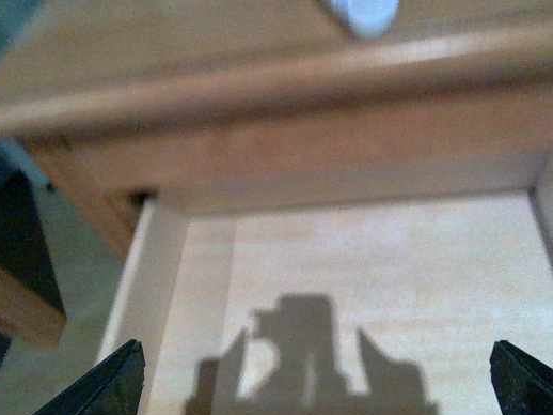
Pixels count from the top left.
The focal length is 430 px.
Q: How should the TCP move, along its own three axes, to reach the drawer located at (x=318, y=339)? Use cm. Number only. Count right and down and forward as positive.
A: (2.4, 16.7, 20.2)
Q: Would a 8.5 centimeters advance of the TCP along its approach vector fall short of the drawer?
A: yes
